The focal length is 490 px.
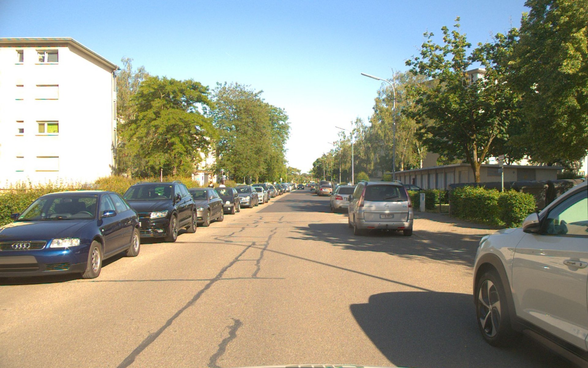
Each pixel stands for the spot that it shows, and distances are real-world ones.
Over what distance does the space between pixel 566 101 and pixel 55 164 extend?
1409 inches

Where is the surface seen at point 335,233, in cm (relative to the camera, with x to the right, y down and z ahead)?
(114, 156, 1540)

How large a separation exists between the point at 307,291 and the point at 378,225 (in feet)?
25.9

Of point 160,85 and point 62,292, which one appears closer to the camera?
point 62,292

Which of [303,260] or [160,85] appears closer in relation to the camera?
[303,260]

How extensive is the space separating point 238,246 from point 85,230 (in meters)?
4.51

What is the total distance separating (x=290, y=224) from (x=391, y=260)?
938 cm

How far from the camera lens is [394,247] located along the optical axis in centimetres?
1215

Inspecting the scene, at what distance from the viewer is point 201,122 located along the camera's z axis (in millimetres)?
42144

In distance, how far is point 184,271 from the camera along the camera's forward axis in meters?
8.81

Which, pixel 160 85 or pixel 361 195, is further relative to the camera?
pixel 160 85

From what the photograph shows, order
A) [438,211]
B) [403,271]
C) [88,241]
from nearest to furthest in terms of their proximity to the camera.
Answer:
[88,241] < [403,271] < [438,211]

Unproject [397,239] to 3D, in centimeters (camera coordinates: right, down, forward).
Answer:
(276, 156, 1387)

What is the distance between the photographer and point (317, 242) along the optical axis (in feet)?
42.5

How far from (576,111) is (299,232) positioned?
1059cm

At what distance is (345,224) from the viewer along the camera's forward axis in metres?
19.5

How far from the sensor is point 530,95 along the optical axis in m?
19.2

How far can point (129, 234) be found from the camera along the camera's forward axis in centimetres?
1020

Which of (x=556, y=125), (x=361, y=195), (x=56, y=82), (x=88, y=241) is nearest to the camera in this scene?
(x=88, y=241)

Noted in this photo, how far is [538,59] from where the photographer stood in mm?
18709

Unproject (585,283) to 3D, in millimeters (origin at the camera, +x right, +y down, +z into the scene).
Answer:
(1991, 677, 3438)

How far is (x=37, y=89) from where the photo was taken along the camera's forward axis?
3837cm

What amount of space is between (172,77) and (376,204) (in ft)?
106
